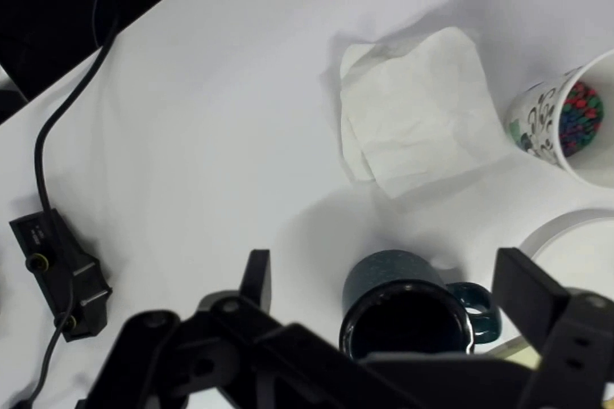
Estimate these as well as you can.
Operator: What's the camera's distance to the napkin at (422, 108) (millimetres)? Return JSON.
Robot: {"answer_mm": 361}
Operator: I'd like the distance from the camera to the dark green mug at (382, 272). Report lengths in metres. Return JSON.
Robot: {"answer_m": 0.338}
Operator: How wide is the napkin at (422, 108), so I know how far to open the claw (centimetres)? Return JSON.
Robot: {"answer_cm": 12.5}
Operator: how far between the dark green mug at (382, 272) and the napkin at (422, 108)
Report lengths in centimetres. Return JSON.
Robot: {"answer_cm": 14.6}
